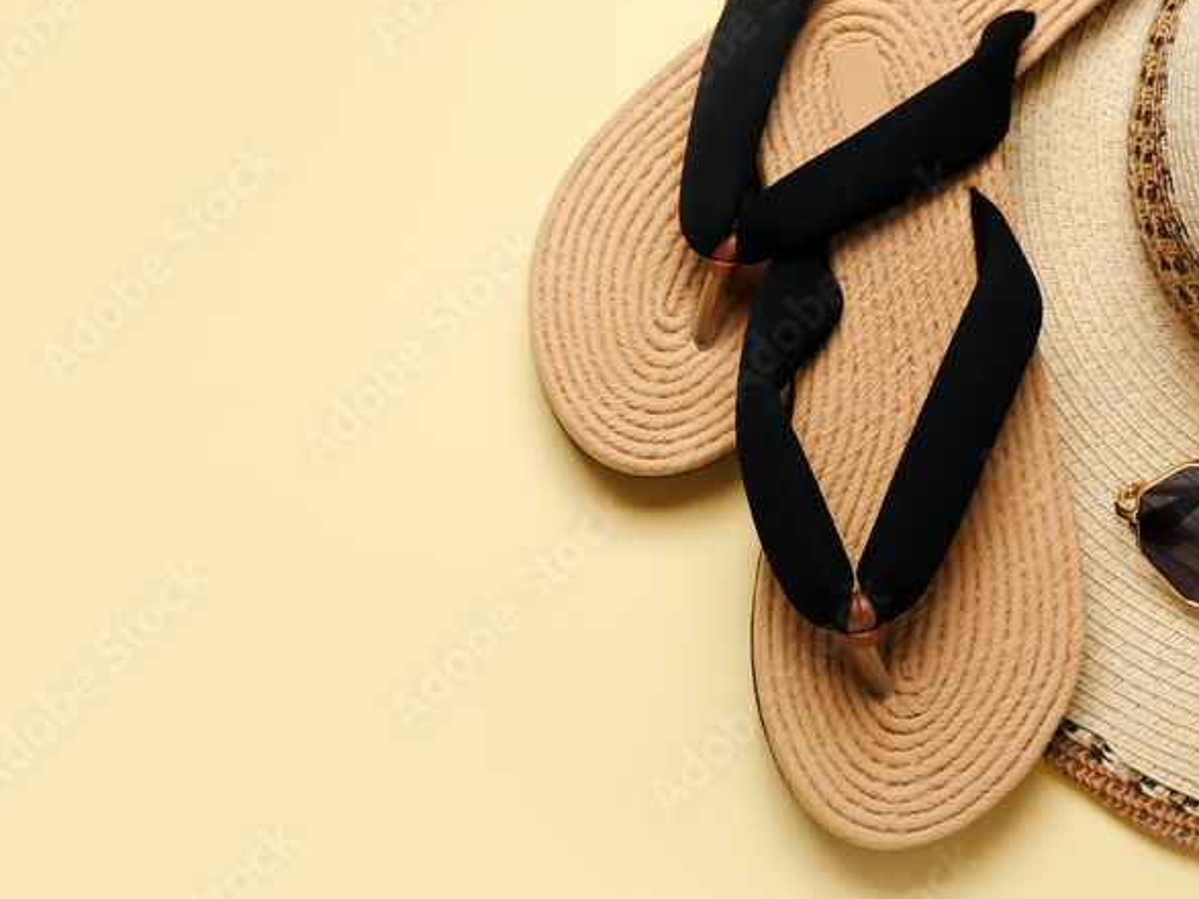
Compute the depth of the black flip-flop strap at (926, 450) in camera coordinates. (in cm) The black flip-flop strap at (926, 450) lies at roughly 47.0 centimetres from the camera.
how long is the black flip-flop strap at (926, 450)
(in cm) Measured end to end, the black flip-flop strap at (926, 450) is approximately 12.7 centimetres.
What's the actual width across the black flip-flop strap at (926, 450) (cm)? The width across the black flip-flop strap at (926, 450) works out to 7.4 centimetres.
